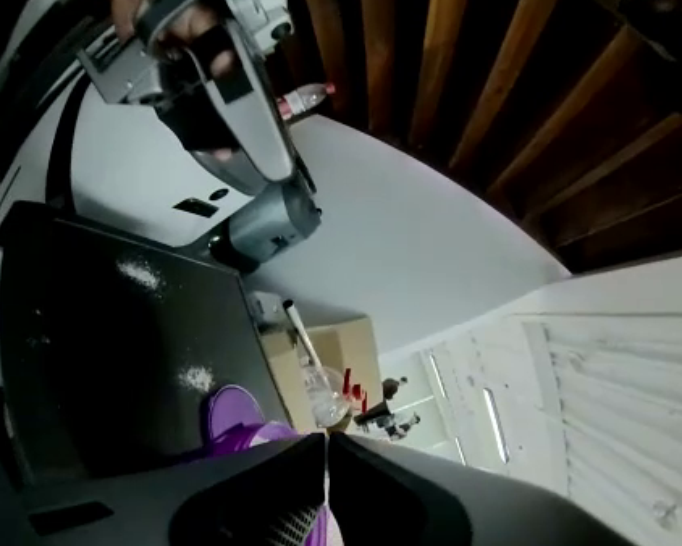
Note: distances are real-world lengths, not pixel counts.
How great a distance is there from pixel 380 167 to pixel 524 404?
305.0 cm

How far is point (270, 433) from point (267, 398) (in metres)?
0.342

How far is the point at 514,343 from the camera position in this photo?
7.638 ft

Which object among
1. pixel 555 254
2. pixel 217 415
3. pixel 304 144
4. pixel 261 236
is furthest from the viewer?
pixel 304 144

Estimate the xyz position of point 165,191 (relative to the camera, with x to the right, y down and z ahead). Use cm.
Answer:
(-36.2, -18.4, 44.5)

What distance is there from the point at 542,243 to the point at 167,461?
6.269 ft

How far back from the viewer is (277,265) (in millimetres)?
1607

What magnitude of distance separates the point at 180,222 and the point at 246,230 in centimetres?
49.0

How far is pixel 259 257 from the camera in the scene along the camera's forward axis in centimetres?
129.2

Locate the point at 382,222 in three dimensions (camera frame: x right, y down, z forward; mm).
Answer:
(259, -324, 1551)

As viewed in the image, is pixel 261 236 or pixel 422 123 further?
pixel 422 123

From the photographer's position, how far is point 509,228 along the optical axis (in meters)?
1.427

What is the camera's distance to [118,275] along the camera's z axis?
10.76 inches

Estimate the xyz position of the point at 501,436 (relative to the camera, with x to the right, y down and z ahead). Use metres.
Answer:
(2.284, 2.168, 2.566)

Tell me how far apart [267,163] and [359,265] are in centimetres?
140.0

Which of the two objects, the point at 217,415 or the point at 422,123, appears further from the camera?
the point at 422,123

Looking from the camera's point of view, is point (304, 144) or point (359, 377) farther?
point (304, 144)

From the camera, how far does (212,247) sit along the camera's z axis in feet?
3.467

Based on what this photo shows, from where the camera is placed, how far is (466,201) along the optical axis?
4.845 ft

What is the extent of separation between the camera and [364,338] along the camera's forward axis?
4.677 feet

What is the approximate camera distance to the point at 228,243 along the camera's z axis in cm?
107.6

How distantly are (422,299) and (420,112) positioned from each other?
3.494ft

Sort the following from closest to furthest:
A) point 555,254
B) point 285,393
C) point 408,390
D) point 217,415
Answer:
point 217,415 < point 285,393 < point 555,254 < point 408,390
